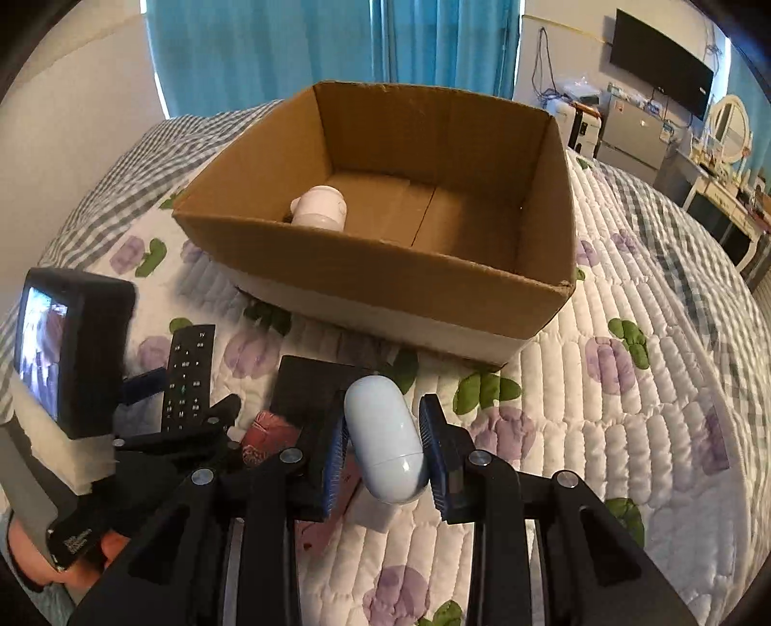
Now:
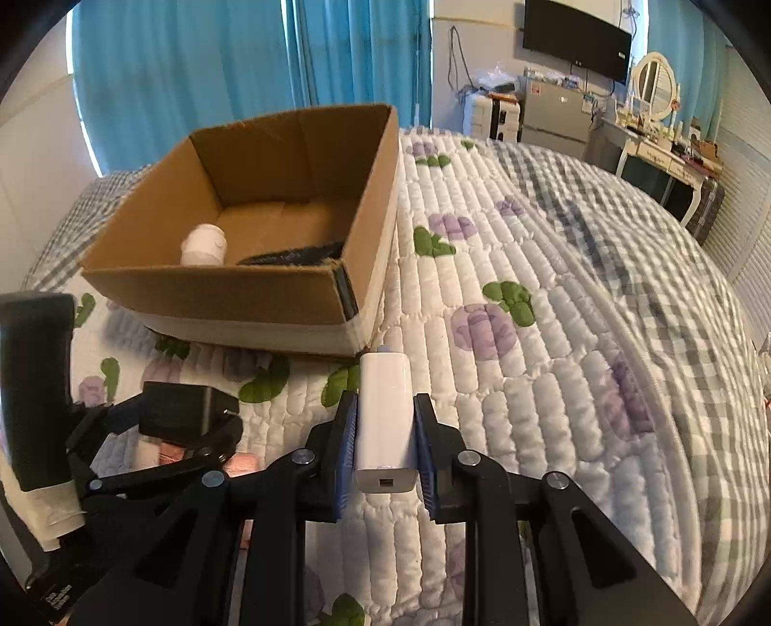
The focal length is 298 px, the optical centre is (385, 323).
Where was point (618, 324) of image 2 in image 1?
[714, 381]
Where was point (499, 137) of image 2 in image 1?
[582, 150]
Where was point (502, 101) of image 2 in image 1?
[585, 113]
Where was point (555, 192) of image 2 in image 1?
[656, 233]
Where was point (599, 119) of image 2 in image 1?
[673, 149]
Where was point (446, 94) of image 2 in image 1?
[529, 94]
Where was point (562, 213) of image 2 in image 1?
[662, 256]
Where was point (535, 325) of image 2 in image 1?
[650, 369]
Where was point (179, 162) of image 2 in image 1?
[298, 110]
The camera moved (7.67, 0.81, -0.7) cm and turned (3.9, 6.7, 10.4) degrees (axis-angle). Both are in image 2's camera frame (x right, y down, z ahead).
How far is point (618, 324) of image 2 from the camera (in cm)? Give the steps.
In image 1: (714, 381)
Lens distortion: too large to triangulate
Depth: about 12.3 cm
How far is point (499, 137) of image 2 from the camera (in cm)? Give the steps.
In image 1: (582, 150)
Lens distortion: too large to triangulate
Depth: about 128.2 cm
